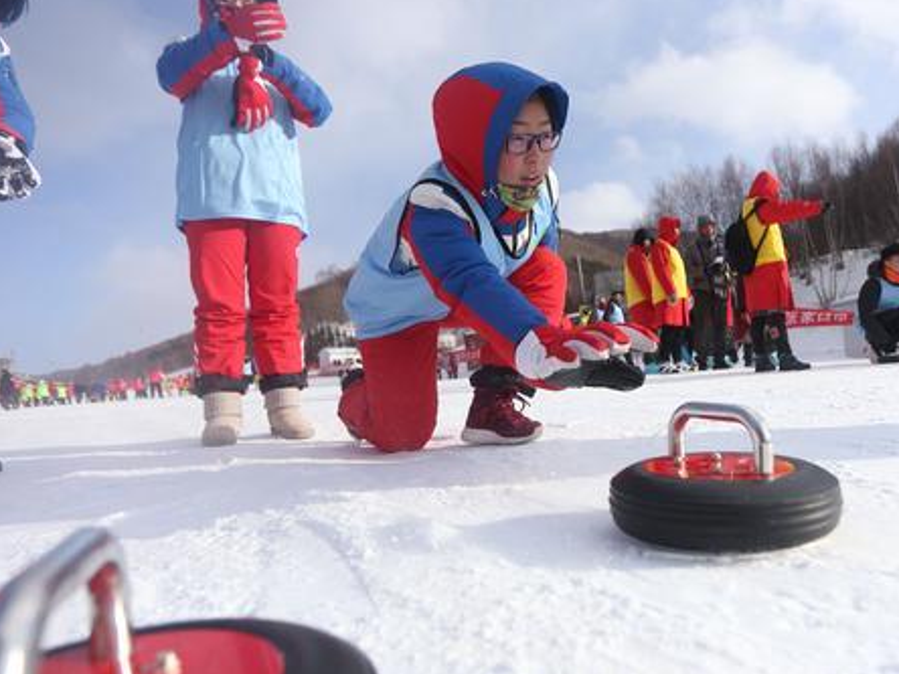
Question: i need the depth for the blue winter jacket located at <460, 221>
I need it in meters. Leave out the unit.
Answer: 1.727

